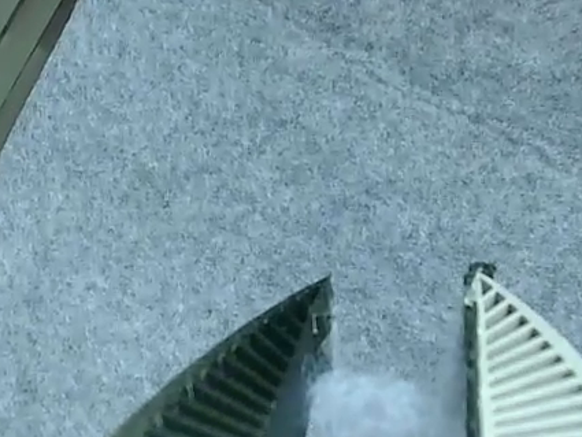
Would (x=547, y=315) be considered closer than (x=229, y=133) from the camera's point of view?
Yes

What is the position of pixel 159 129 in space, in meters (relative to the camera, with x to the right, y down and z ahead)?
(-0.064, -0.044, 0.311)

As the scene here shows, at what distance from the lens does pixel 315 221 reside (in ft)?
0.905

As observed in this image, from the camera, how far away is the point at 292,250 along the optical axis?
0.917ft

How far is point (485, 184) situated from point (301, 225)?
8.2cm

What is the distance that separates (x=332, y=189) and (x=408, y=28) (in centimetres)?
7.8

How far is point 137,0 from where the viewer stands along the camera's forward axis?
0.321m

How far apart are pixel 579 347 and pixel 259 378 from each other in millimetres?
171

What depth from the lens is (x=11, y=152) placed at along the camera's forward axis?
0.346m

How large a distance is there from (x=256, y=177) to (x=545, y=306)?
13.8cm

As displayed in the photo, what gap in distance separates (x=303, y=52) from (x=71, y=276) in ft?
0.529

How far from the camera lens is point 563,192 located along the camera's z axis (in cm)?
23.6

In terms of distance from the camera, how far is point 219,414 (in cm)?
9.7

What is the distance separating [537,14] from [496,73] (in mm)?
28

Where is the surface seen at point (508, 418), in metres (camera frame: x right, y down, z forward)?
(0.032, 0.029, 0.088)

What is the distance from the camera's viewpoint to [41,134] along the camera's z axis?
33.9cm

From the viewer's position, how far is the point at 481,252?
24.6 centimetres

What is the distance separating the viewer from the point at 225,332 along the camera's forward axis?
11.45 inches

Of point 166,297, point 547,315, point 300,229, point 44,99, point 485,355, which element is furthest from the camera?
point 44,99

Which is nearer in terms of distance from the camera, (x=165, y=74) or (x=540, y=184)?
(x=540, y=184)

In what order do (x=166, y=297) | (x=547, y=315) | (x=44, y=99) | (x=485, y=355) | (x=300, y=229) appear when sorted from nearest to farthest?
(x=485, y=355) → (x=547, y=315) → (x=300, y=229) → (x=166, y=297) → (x=44, y=99)

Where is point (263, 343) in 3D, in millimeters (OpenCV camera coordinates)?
(-5, 23, 114)
